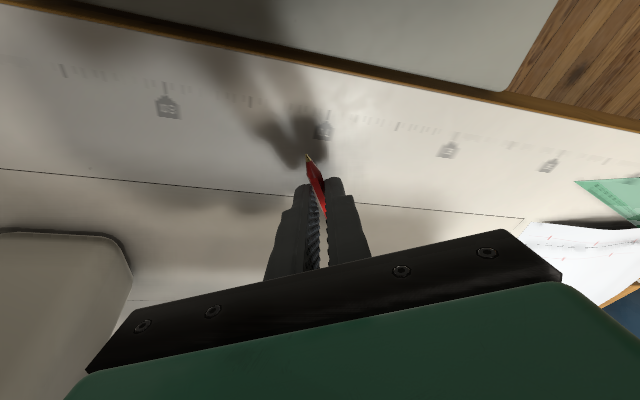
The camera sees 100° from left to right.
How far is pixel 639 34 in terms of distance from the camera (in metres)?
0.900

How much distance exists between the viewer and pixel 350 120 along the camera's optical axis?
0.183 metres

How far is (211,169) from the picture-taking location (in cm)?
19.9

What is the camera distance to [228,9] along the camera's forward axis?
0.466 feet

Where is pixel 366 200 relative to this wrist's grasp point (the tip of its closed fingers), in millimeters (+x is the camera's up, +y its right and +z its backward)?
(-3, 40, -51)

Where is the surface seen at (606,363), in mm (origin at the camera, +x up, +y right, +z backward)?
(-23, 41, -38)

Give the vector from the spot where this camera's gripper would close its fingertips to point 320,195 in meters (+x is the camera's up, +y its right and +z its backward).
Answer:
(0.001, -0.001, 0.001)

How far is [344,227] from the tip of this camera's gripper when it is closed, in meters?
0.073

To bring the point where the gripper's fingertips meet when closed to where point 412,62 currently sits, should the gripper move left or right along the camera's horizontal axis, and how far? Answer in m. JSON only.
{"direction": "right", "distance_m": 0.057}

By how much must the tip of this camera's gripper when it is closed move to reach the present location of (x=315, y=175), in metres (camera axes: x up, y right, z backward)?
(0.013, -0.004, 0.020)

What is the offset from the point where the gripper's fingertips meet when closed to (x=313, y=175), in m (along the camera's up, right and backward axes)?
(0.013, -0.005, 0.021)

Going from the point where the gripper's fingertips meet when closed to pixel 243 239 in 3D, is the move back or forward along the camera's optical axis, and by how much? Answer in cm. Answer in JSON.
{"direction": "forward", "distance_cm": 7.1}

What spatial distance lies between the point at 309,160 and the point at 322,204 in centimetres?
4.7

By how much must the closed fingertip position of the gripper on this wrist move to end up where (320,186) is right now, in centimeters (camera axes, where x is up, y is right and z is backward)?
(0.7, -0.1, 1.1)

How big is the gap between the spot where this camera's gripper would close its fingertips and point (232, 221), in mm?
97

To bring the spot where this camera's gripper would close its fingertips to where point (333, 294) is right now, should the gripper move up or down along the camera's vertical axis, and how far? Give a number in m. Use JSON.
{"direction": "down", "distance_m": 0.025}

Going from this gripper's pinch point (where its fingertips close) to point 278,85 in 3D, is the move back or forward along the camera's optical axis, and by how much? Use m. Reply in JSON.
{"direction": "back", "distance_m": 0.023}

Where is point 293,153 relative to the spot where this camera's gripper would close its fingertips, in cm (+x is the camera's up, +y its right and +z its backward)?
(3.2, -2.1, -1.1)
